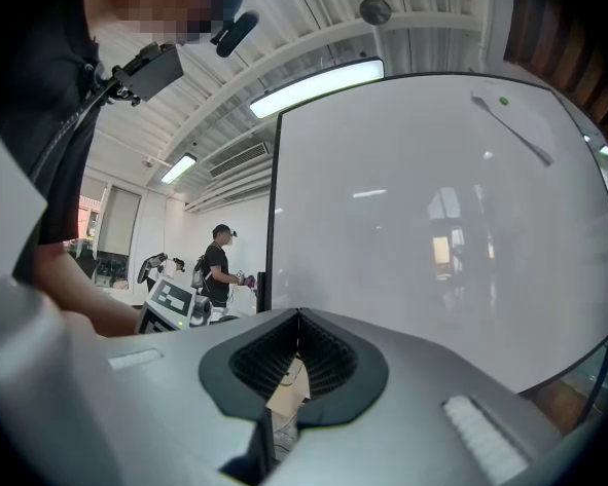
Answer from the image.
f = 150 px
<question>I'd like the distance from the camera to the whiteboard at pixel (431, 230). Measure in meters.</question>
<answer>0.25m</answer>
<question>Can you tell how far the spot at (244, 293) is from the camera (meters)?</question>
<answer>2.31m</answer>
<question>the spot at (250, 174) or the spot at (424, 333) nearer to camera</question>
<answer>The spot at (424, 333)</answer>
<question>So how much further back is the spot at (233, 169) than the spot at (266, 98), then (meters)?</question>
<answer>1.10m</answer>
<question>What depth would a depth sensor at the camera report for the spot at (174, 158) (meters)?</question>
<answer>1.94m</answer>
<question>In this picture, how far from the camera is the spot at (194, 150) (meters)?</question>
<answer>1.86m</answer>
